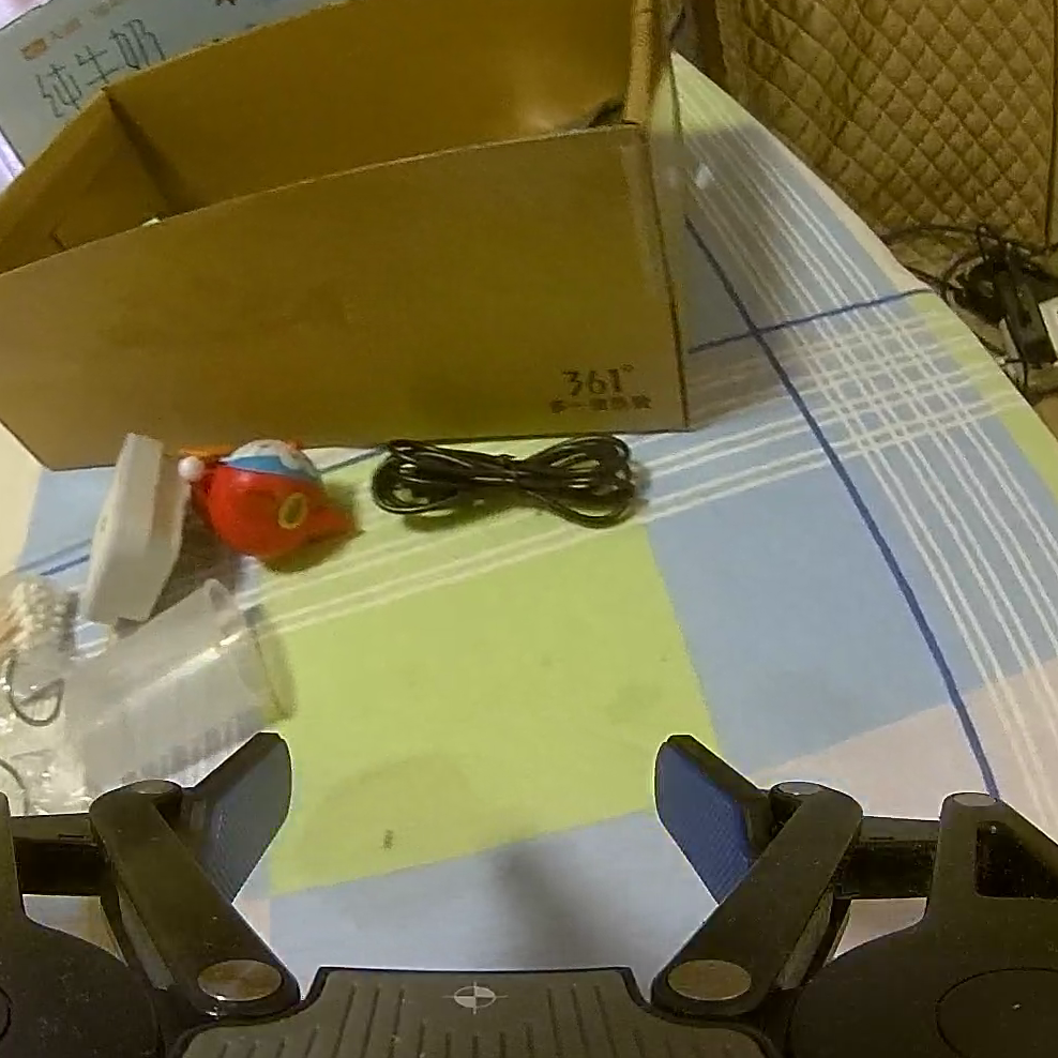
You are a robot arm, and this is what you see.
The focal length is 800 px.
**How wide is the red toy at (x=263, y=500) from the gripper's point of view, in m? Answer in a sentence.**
To grasp the red toy at (x=263, y=500), the gripper must open about 0.048m.

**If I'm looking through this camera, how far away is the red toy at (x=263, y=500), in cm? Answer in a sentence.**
The estimated depth of the red toy at (x=263, y=500) from the camera is 28.5cm.

